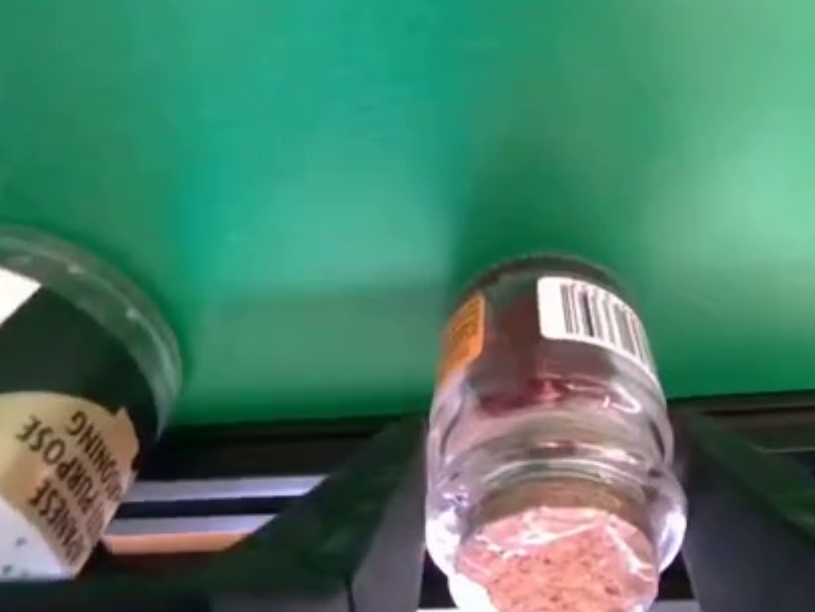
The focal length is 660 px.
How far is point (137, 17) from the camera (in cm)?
9.6
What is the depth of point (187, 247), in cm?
11.9
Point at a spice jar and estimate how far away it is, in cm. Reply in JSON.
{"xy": [553, 490], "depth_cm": 8.0}
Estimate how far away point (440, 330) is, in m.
0.129
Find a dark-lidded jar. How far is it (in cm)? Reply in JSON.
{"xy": [19, 360], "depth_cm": 9.9}
